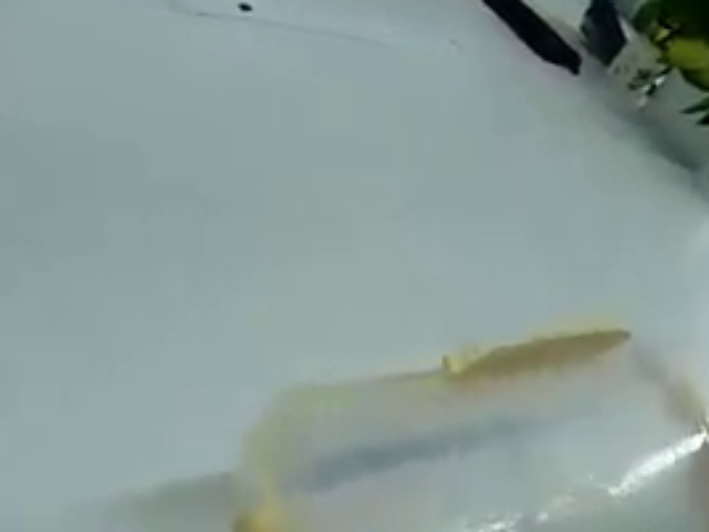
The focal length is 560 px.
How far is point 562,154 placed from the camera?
1.452ft

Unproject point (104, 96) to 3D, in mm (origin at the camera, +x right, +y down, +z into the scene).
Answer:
(-130, -91, 260)

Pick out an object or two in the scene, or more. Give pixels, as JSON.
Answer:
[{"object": "yellow latch", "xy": [535, 355]}]

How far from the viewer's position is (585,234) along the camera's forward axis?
376 mm

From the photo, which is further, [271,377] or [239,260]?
[239,260]

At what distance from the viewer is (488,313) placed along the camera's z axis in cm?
27.6

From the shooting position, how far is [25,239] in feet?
0.638

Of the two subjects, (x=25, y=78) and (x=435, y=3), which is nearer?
(x=25, y=78)

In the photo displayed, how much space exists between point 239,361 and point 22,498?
9.4cm

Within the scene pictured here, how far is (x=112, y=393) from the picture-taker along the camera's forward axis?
0.174 meters

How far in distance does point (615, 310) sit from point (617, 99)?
443 millimetres

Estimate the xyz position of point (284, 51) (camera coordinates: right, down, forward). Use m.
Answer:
(-0.049, -0.144, 0.354)

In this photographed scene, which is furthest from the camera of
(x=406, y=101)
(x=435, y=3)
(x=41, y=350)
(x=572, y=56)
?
(x=572, y=56)

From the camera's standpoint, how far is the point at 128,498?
0.154 m

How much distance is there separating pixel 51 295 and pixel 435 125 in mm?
270

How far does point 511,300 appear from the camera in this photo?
0.291 meters

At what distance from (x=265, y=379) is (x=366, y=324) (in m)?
0.055

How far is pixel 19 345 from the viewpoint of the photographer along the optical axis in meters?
0.169
